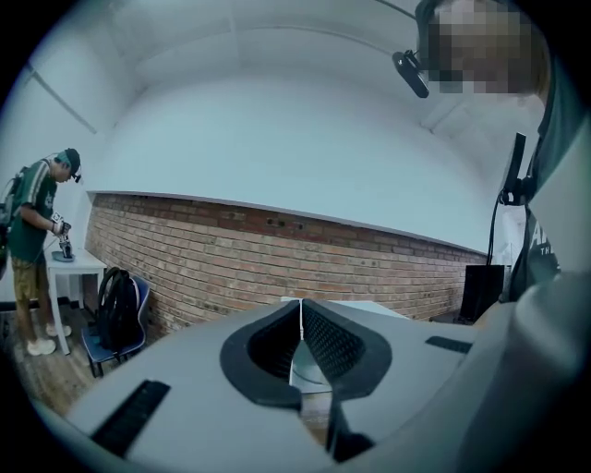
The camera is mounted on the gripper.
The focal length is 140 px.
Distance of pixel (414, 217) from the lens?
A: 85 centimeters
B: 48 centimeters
A

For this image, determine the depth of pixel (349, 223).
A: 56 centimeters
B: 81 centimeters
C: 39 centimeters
B

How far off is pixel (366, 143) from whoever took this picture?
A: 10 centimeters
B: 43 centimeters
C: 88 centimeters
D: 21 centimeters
C

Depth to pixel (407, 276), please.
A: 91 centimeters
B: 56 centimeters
A

